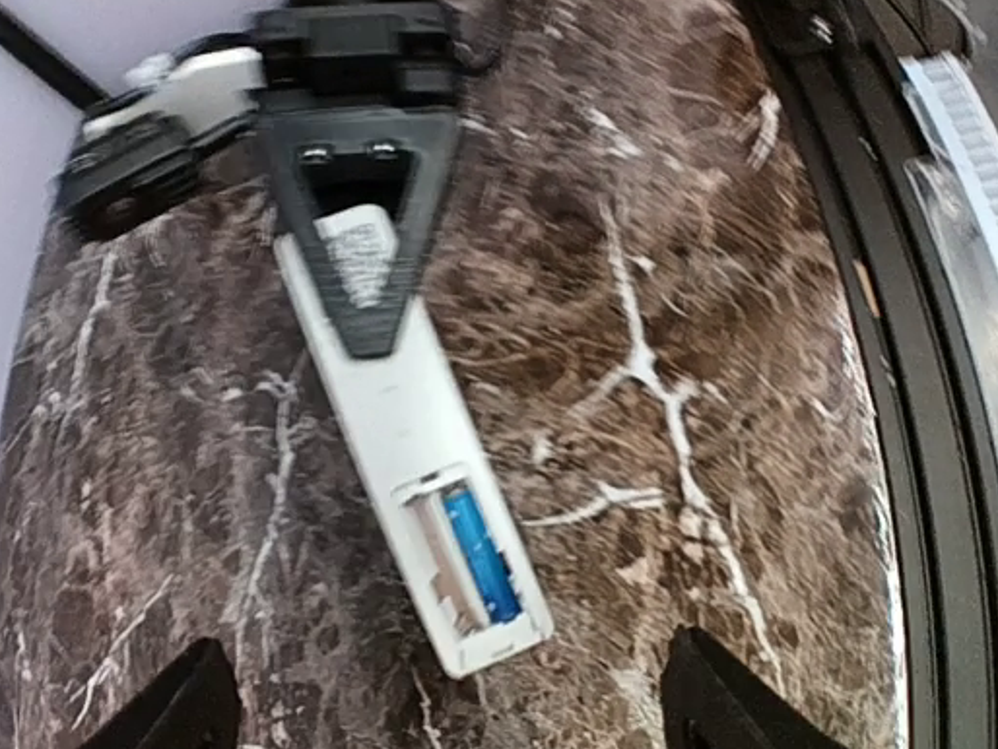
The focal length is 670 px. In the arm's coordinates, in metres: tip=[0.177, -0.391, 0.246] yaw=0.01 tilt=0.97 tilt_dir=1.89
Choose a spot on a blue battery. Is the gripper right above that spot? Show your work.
Blue battery: pixel (488, 569)
Where the gripper would land: (645, 640)
Gap right in the picture ≈ -0.027 m
Gap up in the picture ≈ 0.026 m
Picture right, in the arm's axes = (cos(yaw), sin(yaw)) = (cos(0.01), sin(0.01)) = (1.000, 0.010)
Picture up, in the arm's axes = (-sin(yaw), cos(yaw)) = (-0.010, 1.000)
Move = gap right × picture right + gap up × picture up = -0.027 × (1.000, 0.010) + 0.026 × (-0.010, 1.000) = (-0.027, 0.026) m
Goal = tip + move = (0.177, -0.391) + (-0.027, 0.026) = (0.150, -0.365) m
Distance to move = √((-0.027)² + 0.026²) = 0.037 m
Lined up (within 0.02 m)? 0.037 ≥ 0.02, so no
